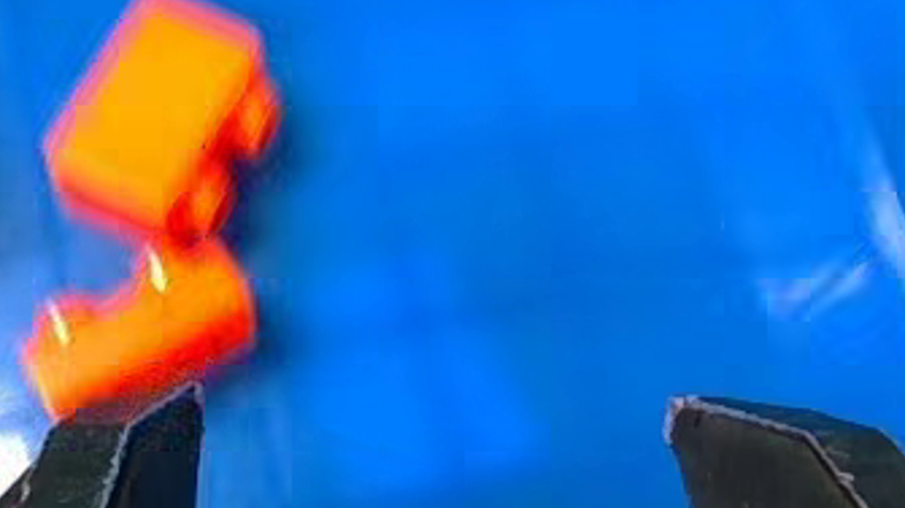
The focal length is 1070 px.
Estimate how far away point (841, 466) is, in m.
0.08
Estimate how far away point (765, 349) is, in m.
0.16
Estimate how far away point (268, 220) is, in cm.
15.6
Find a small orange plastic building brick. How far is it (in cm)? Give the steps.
Pixel: (117, 352)
Edge pixels: (33, 382), (243, 277)
Span in the image = √((243 − 33)² + (382 − 277)²) = 235 px
Actual span ≈ 3.0 cm
Depth = focal length × actual span / span in the image = 1070 × 3.0 / 235 = 13.7 cm
